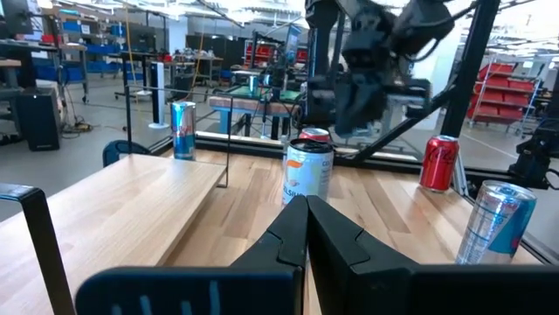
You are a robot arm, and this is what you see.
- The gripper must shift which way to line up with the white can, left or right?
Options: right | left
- right
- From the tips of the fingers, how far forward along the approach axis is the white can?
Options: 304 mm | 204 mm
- 304 mm
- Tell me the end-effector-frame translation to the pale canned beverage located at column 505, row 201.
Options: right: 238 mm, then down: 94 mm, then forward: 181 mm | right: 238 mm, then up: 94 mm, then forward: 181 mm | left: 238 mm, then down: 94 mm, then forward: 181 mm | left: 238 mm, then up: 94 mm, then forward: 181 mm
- right: 238 mm, then down: 94 mm, then forward: 181 mm
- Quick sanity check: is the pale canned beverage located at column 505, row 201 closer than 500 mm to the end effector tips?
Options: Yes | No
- Yes
